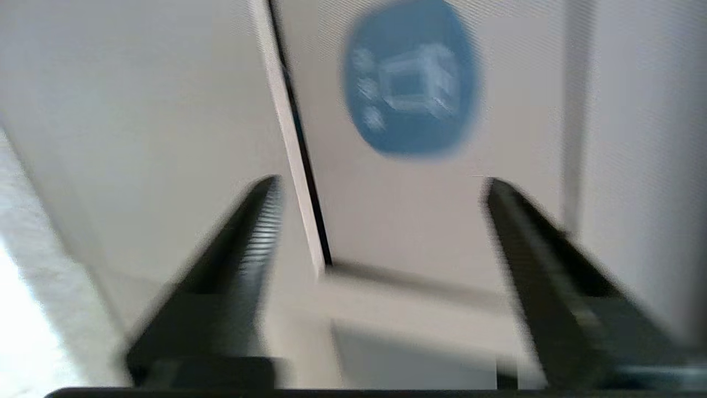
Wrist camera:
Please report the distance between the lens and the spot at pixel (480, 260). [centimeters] 24.2 centimeters
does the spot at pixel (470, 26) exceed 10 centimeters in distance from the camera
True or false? true
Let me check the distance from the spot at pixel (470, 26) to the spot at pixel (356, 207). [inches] 5.8 inches
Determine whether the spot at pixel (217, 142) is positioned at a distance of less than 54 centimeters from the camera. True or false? true
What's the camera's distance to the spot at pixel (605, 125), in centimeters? 17.0 centimeters
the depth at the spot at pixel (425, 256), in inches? 10.4 inches
